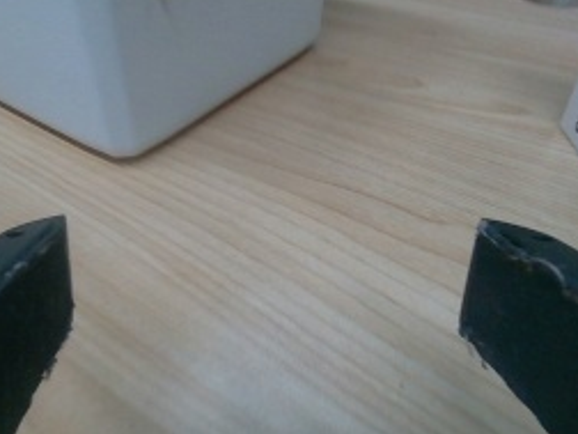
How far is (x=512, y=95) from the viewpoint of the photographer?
0.859 feet

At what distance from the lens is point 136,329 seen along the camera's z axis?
0.148 m

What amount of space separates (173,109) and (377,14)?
18.4 cm

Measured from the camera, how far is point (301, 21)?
27.0 cm

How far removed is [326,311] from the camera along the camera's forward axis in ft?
0.519

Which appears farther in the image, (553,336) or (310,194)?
(310,194)

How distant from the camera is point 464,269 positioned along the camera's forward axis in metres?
0.174

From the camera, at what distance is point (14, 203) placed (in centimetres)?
18.8

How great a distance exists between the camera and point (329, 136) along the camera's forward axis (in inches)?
9.02

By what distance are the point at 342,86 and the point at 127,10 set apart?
0.415ft

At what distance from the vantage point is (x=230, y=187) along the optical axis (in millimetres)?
200

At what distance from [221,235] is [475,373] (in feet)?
0.299

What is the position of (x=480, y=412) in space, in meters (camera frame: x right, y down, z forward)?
(0.049, 0.051, 0.137)

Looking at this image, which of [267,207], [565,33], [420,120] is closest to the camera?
[267,207]

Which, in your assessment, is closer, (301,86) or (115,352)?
(115,352)

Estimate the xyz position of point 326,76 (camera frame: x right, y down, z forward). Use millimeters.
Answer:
(19, -75, 272)

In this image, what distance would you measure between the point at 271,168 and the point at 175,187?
4.1cm

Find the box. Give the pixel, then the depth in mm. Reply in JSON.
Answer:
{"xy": [99, 26], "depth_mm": 167}
